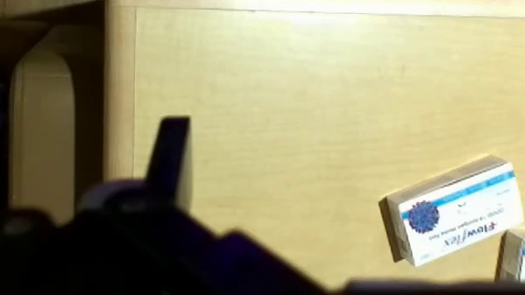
the home antigen test box near (457, 208) width (real): 6.9 cm
true length of the home antigen test box near (457, 208): 12.6 cm
the home antigen test box near (457, 208) camera range: 60.2 cm
